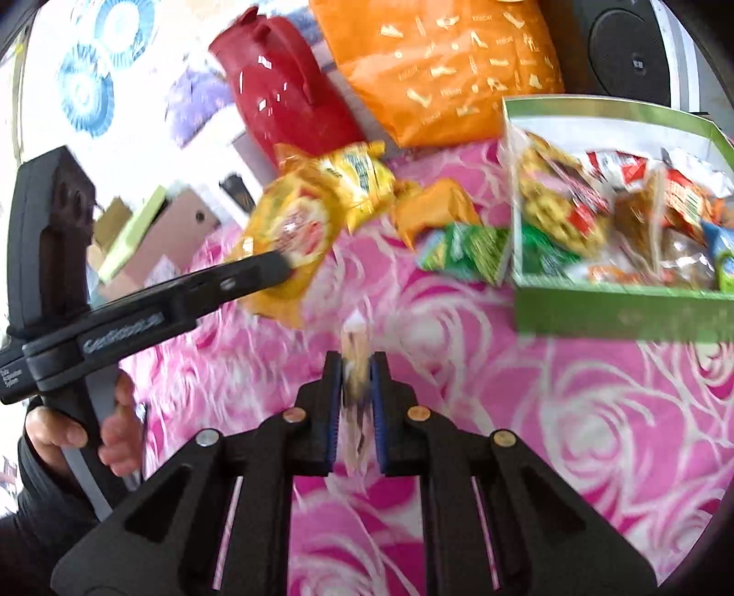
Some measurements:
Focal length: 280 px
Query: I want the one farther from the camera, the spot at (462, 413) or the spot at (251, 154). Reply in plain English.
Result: The spot at (251, 154) lies farther out.
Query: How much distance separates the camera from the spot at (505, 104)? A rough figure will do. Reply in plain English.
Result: It's roughly 193 mm from the lens.
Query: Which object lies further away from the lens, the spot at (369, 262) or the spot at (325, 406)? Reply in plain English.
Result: It would be the spot at (369, 262).
